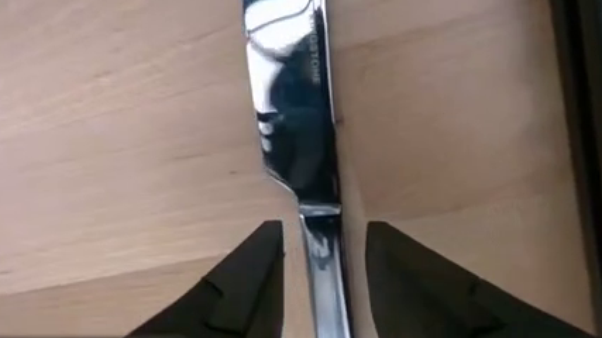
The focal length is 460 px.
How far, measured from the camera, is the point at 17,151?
0.140 m

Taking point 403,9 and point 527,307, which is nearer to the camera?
point 527,307

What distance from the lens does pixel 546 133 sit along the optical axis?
4.72 inches

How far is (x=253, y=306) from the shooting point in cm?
6.4

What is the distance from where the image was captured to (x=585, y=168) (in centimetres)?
11.5

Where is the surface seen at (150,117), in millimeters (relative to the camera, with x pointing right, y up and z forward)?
(-45, 15, 133)

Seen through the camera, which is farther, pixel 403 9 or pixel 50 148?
pixel 50 148

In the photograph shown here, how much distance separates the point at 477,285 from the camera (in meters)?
0.072

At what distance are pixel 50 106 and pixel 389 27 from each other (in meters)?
0.103

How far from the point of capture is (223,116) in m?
0.131

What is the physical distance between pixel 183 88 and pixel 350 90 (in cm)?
4.8

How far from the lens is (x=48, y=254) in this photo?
14.7 centimetres

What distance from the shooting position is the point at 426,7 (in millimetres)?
118

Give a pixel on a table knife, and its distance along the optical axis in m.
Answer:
(289, 65), 0.116 m

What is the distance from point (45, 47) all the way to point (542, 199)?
0.147 metres

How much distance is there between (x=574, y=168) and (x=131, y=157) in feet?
0.402

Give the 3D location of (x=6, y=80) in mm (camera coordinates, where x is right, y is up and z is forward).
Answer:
(-90, 27, 135)

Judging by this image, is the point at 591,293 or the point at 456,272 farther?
the point at 591,293
